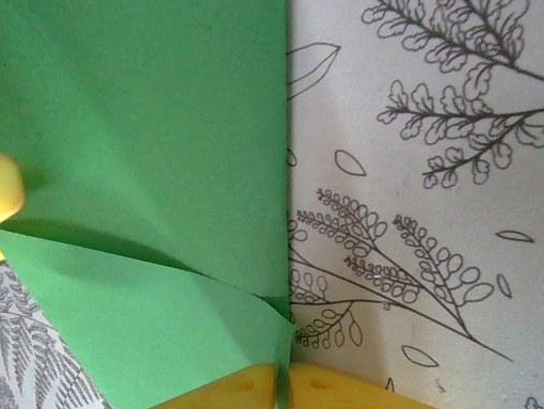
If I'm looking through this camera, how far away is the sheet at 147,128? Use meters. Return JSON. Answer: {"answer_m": 0.103}
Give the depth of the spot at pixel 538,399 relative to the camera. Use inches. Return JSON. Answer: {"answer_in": 2.5}
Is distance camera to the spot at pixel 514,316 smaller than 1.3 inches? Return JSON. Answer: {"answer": false}
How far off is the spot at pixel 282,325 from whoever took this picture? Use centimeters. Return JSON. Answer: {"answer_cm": 8.9}
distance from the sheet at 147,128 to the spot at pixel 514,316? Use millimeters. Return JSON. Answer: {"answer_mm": 87}
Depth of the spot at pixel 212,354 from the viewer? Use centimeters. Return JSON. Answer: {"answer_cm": 10.1}
